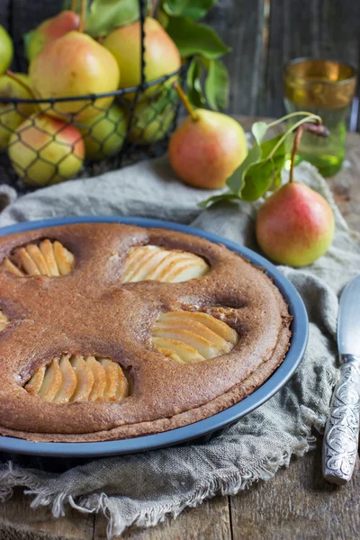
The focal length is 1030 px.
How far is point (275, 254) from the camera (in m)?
0.81
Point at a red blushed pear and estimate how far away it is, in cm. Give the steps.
Location: (295, 224)
Edge pixels: (292, 265), (301, 130)
Apparent span = √((301 − 292)² + (265 − 130)²) = 135 px
Actual span ≈ 10.5 cm
Distance from the camera = focal length × actual span ÷ apparent span = 1030 × 10.5 ÷ 135 = 80.1 cm
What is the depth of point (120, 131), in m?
0.92
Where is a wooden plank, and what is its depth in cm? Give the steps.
Location: (184, 524)
Edge pixels: (94, 536), (229, 518)
Apparent span = √((229 − 94)² + (536 − 518)²) = 136 px
Actual span ≈ 7.9 cm
Distance from the camera = focal length × actual span ÷ apparent span = 1030 × 7.9 ÷ 136 = 59.8 cm
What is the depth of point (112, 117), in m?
0.90
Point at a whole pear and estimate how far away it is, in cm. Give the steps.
Location: (74, 76)
Edge pixels: (30, 73), (119, 78)
Apparent span = √((119 − 30)² + (78 − 73)²) = 89 px
Actual span ≈ 7.3 cm
Distance from the camera = focal length × actual span ÷ apparent span = 1030 × 7.3 ÷ 89 = 84.5 cm
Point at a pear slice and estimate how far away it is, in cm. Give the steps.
Location: (206, 322)
Edge pixels: (165, 313), (238, 336)
Apparent span = √((238 − 165)² + (336 − 313)²) = 77 px
Actual span ≈ 5.0 cm
Distance from the camera = focal length × actual span ÷ apparent span = 1030 × 5.0 ÷ 77 = 66.9 cm
